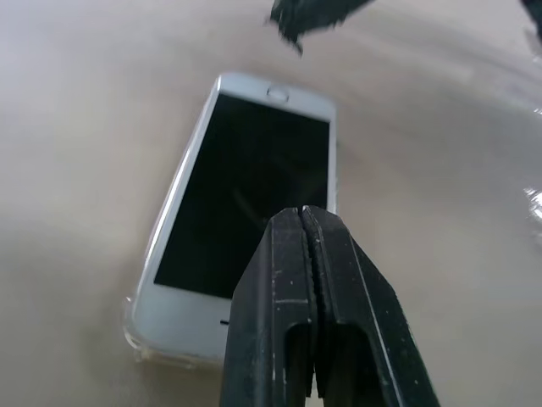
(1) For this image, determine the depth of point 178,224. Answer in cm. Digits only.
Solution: 10.5
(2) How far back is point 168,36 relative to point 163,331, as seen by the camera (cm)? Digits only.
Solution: 9.3
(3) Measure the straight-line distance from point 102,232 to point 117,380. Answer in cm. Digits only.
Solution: 4.4
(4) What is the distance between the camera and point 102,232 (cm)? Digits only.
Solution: 10.5
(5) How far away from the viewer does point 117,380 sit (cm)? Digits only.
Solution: 8.2
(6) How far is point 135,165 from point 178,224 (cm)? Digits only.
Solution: 3.5
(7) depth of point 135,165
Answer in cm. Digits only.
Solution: 12.4
